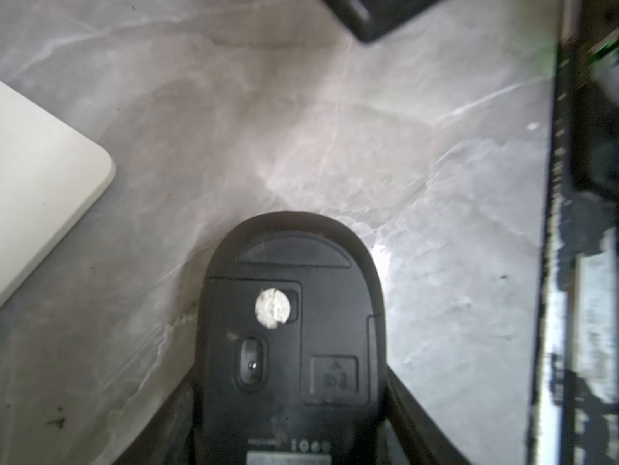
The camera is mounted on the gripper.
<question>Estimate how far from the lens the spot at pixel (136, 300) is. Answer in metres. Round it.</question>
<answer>roughly 0.11 metres</answer>
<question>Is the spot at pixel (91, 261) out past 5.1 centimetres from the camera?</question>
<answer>yes</answer>
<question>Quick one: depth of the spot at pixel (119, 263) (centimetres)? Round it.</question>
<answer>roughly 11 centimetres</answer>
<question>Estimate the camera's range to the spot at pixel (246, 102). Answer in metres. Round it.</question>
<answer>roughly 0.15 metres</answer>
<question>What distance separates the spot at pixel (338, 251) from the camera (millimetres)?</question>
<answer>roughly 80 millimetres</answer>
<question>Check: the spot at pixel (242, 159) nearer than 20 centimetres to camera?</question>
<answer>yes</answer>
